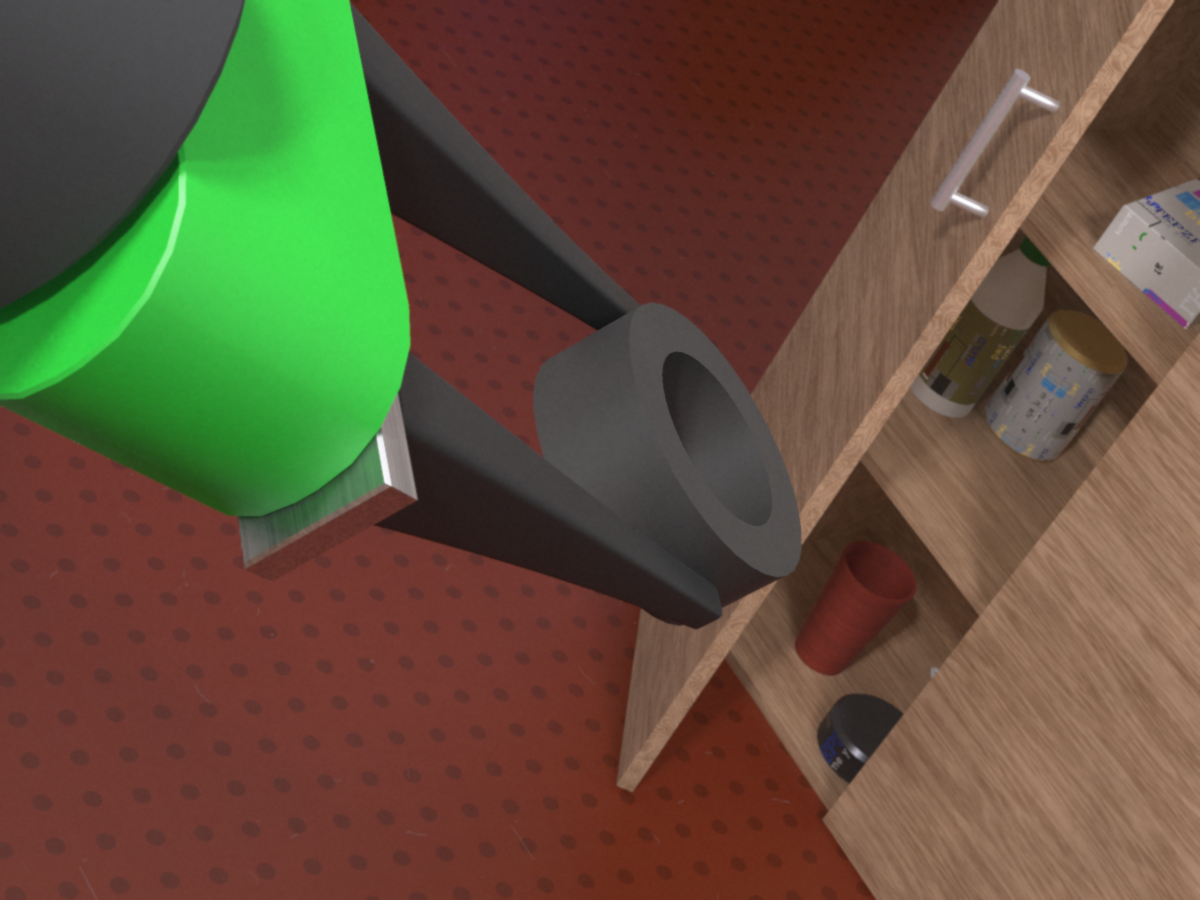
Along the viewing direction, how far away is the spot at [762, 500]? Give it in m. About 0.4 m
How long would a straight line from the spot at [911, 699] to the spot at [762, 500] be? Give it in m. About 1.6 m
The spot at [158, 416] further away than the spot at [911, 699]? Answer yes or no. No
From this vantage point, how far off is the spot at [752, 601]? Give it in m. About 1.6 m
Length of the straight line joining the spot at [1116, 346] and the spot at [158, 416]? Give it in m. About 1.7 m
